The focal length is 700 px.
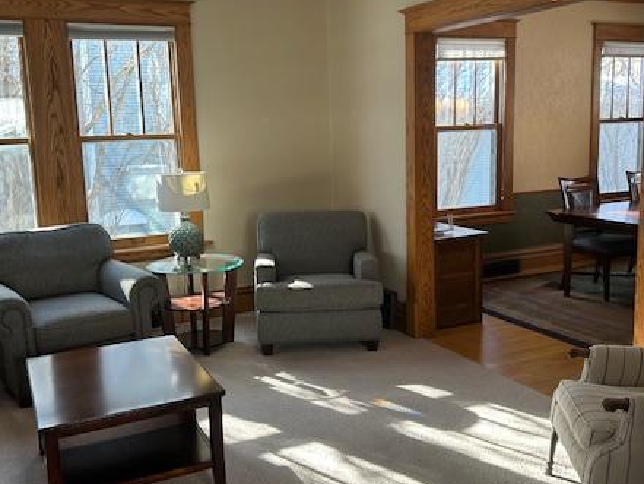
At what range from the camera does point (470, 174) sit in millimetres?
6475

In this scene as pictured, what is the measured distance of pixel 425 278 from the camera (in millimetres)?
4903

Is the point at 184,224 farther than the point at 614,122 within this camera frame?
No

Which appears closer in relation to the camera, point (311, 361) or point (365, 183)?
point (311, 361)

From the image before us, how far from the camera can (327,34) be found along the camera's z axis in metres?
5.68

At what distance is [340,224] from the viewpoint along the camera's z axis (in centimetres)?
515

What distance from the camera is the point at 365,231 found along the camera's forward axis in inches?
204

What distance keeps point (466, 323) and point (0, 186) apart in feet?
11.4

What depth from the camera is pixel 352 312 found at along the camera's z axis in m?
4.55

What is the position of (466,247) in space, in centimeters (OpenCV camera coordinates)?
(107, 4, 514)

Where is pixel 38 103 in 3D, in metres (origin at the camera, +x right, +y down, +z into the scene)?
(-1.94, -0.95, 4.81)

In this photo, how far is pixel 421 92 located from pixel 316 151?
1.32 m

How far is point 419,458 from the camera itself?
3161mm

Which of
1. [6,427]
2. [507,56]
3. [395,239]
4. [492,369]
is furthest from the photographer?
[507,56]

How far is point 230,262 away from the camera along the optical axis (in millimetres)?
4805

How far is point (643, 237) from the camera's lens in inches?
125

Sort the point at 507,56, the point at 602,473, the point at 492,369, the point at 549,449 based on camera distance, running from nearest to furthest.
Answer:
the point at 602,473
the point at 549,449
the point at 492,369
the point at 507,56

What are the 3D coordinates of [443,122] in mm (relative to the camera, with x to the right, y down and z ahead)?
(1095, -1081, 6293)

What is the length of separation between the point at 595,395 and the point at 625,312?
3047mm

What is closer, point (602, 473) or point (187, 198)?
point (602, 473)

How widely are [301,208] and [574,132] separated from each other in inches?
117

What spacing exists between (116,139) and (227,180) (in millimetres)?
883

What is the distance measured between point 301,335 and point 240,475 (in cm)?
160
